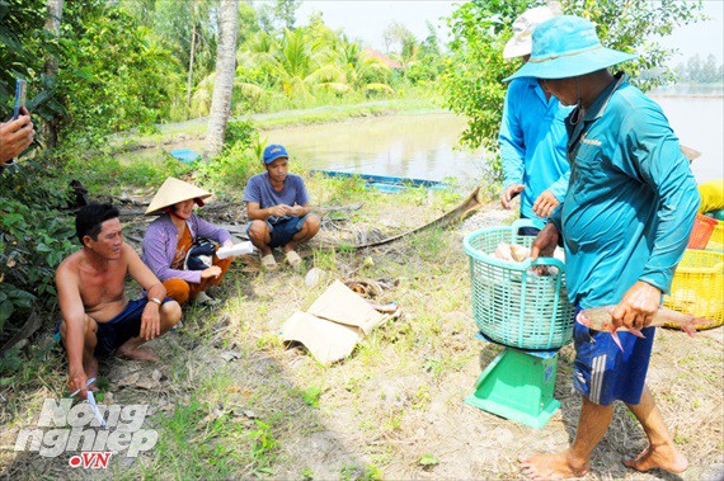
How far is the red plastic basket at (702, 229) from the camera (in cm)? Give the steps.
Edge pixels: (707, 215), (696, 249)
True size ≈ 29.8 cm
Size in pixels = √((707 − 696)² + (249 − 215)²) = 36 px
Focal length ≈ 530 px
Distance = focal length × true size / size in pixels = 530 × 29.8 / 36 = 438.7 cm
